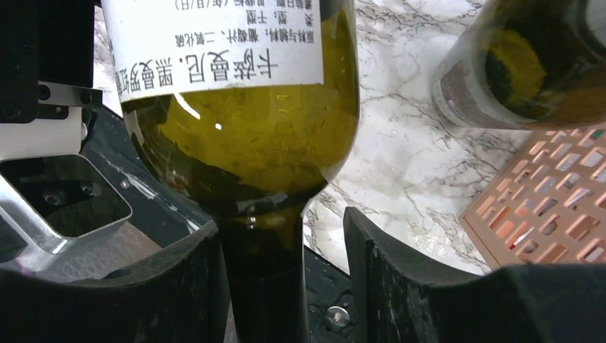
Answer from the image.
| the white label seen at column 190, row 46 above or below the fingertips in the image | above |
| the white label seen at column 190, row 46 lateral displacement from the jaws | 2.0 cm to the left |
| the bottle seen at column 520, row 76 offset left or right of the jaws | 9.3 cm to the right |
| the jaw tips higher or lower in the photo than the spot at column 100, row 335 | higher |
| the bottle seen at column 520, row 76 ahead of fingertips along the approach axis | 2.8 cm |
